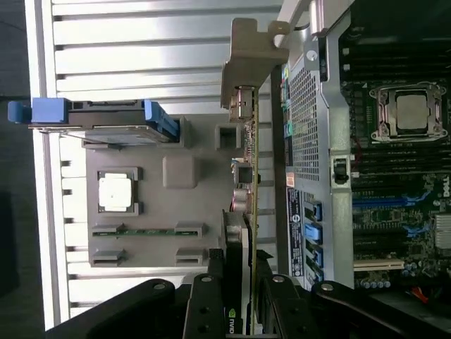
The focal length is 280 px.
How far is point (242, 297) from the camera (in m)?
0.13
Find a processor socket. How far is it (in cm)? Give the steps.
Position in the image: (409, 109)
Opposite edges: (379, 114), (441, 111)
Apparent size = √((441 - 379)² + (114 - 111)²) = 62 px
Real size ≈ 8.2 cm
Depth = focal length × real size / apparent size = 280 × 8.2 / 62 = 37.0 cm
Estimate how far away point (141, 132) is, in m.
0.26
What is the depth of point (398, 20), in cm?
30.3
